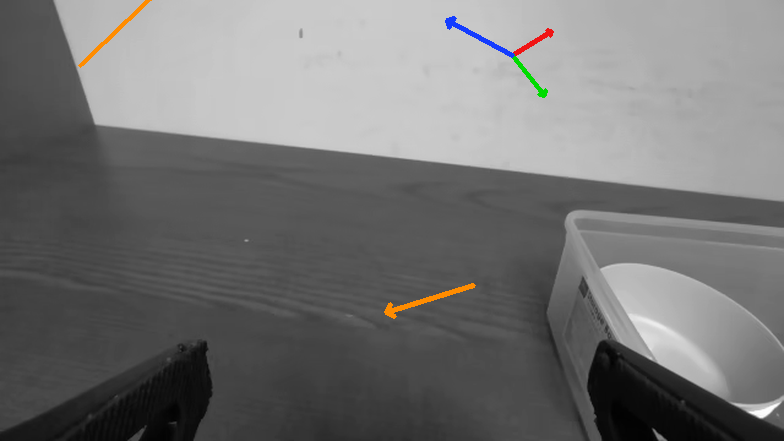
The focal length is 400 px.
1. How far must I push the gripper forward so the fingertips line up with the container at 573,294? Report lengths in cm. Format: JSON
{"answer_cm": 15.9}
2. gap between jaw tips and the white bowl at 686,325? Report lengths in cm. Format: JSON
{"answer_cm": 29.8}
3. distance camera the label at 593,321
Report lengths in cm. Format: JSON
{"answer_cm": 24.3}
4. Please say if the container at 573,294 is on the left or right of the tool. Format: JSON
{"answer": "right"}
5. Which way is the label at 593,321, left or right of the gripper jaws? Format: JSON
{"answer": "right"}
